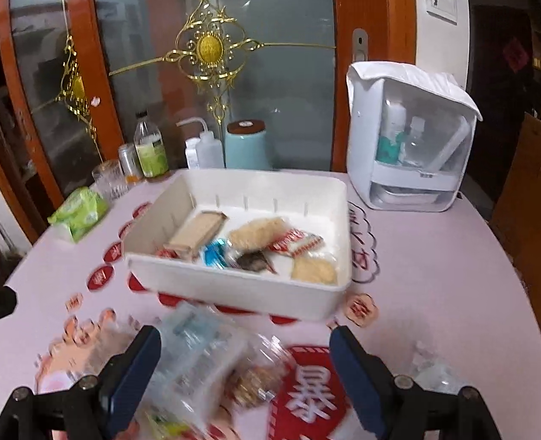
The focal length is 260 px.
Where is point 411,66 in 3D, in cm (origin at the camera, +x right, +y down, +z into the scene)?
(27.8, -30.8, 39.1)

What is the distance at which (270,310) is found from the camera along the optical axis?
12.93 inches

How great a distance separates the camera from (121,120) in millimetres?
646

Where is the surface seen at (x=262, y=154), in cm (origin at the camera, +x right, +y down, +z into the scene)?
(-1.6, -15.0, 58.7)

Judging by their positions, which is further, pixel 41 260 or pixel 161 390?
pixel 41 260

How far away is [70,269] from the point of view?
15.88 inches

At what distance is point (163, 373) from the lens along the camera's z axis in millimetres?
217

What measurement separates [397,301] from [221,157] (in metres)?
0.479

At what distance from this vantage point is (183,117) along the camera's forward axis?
64.9 centimetres

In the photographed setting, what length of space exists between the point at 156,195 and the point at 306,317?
0.474 m

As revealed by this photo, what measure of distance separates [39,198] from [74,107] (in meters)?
0.706

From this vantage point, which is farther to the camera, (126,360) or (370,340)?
(370,340)

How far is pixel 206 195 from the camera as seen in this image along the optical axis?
1.726 feet

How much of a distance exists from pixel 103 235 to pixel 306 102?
57.4cm

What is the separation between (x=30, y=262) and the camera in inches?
16.63

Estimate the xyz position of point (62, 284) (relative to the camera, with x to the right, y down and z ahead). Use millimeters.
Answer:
(-397, 109, 373)

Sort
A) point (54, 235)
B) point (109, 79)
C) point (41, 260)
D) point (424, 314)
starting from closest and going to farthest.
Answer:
point (424, 314), point (41, 260), point (54, 235), point (109, 79)

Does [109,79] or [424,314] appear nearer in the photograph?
[424,314]

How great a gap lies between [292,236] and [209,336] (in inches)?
8.15

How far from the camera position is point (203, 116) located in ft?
2.123

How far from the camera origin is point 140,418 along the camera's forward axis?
21.0cm

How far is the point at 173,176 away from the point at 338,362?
676mm

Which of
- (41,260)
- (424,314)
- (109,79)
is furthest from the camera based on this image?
(109,79)
